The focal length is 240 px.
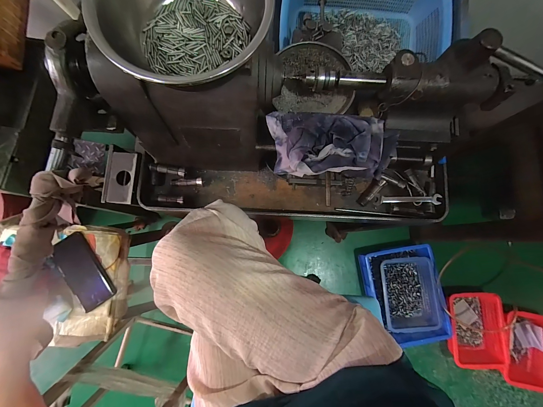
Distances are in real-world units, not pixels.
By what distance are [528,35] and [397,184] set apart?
2.712 ft

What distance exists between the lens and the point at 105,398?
108.2 cm

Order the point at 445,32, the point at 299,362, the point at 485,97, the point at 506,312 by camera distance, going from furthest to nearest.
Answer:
the point at 506,312
the point at 445,32
the point at 485,97
the point at 299,362

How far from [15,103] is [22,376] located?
23.45 inches

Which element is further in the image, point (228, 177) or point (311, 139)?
point (228, 177)

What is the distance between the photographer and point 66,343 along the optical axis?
506mm

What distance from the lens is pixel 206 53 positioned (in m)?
0.289

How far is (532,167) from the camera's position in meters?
0.643

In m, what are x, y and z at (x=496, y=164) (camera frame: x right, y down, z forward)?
(0.963, -0.167, 1.024)

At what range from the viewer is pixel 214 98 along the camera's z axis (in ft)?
1.090

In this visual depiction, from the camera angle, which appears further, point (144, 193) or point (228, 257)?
point (144, 193)

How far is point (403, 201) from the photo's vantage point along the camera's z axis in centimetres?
55.8

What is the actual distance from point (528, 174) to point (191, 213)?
2.893 feet

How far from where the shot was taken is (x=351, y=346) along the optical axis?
12.46 inches

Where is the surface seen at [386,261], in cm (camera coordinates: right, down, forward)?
(53.8, 27.2, 112.4)

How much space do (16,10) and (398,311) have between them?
1.567 meters

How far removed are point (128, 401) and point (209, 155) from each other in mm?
1337

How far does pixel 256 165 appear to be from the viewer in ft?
1.736

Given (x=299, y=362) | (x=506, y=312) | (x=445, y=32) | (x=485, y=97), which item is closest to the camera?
(x=299, y=362)

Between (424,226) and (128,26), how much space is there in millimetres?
1261

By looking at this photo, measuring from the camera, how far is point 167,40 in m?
0.287

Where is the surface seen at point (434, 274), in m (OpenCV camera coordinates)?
(0.729, 0.321, 1.072)

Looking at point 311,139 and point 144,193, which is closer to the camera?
point 311,139
